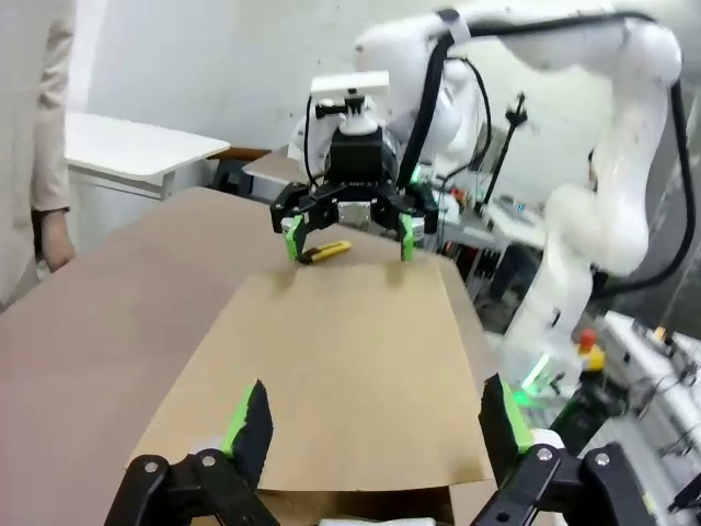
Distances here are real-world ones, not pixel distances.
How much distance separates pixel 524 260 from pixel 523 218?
28.6 cm

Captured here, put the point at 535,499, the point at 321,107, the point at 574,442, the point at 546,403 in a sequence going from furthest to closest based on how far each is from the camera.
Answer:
the point at 546,403
the point at 574,442
the point at 321,107
the point at 535,499

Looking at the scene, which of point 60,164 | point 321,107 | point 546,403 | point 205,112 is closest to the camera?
point 321,107

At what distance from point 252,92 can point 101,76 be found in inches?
63.58

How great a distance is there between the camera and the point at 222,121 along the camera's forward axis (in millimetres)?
2929

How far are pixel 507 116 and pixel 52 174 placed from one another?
2072 mm

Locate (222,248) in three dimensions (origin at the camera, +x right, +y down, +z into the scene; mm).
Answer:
(-197, -32, 593)

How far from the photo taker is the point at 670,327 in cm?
231.6

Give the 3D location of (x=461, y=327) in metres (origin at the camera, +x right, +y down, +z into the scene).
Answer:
(0.169, 0.088, 0.582)

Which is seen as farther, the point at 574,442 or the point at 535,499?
the point at 574,442

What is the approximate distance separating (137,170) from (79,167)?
0.16 meters

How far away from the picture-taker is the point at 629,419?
0.70m

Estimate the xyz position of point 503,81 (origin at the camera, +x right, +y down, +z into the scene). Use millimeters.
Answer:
(1231, -1507, 2791)

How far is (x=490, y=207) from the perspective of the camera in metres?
2.08

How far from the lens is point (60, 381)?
0.922ft

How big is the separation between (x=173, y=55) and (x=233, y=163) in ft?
3.04

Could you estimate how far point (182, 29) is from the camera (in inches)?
73.28

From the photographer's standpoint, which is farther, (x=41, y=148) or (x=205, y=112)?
(x=205, y=112)

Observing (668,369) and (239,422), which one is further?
(668,369)

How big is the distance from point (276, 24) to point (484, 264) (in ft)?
7.75

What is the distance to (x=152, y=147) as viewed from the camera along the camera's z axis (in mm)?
1000

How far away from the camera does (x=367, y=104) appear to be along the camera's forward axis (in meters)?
0.38

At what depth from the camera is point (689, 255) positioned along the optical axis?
2.21 meters
